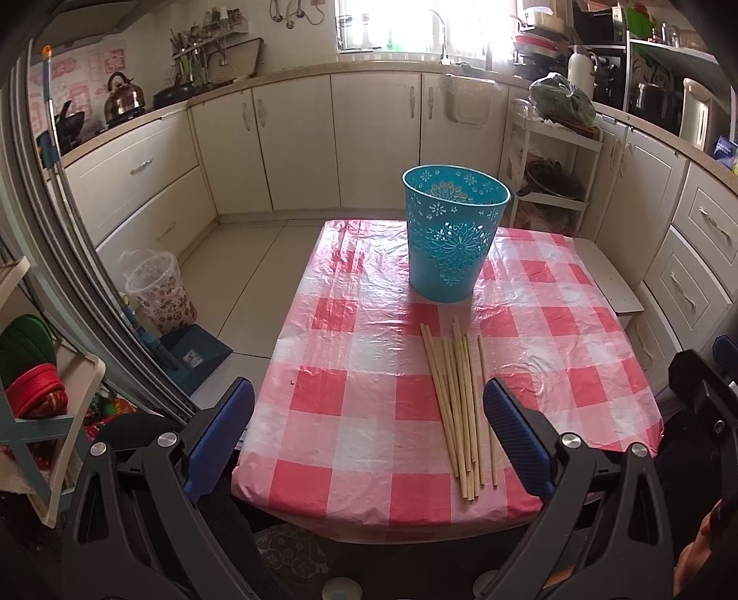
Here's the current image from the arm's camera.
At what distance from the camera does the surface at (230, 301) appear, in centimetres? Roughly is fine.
103 cm, roughly.
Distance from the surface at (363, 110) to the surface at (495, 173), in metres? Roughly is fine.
About 0.64 m, straight-line.
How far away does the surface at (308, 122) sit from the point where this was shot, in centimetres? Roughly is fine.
Somewhere near 105 cm.
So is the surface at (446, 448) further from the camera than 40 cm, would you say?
No
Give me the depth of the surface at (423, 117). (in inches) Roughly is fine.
Looks like 39 in.
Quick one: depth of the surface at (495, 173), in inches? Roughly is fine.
About 43 in from the camera.
